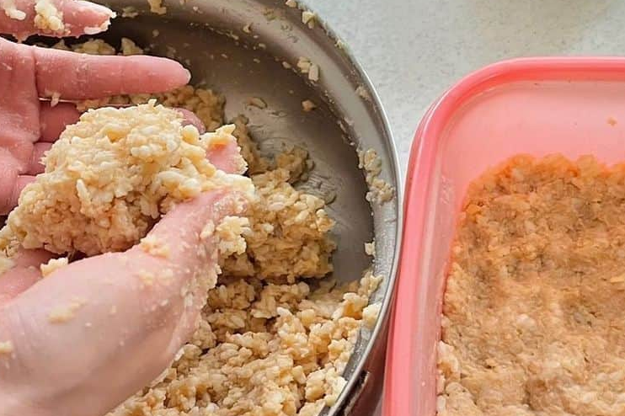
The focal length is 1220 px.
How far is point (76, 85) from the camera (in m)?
0.588
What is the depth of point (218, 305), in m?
0.580
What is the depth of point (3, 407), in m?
0.446
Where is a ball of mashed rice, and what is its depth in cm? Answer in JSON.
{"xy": [122, 178], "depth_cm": 50.1}
